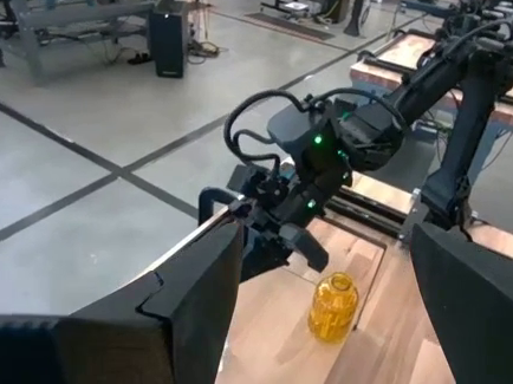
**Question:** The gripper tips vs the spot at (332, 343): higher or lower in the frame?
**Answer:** higher

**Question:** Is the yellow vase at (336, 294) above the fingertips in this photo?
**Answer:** no

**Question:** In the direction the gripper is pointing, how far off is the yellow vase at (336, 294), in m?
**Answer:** 0.33 metres

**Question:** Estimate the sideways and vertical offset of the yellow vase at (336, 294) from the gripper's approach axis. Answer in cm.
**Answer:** 4 centimetres to the right, then 27 centimetres down

